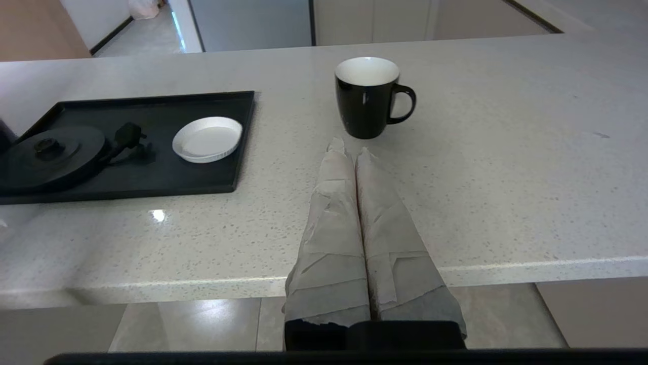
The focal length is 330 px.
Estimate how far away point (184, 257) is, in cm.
35.2
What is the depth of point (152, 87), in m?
0.619
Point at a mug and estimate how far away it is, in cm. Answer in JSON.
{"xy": [369, 97], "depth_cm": 43.3}
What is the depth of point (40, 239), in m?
0.371
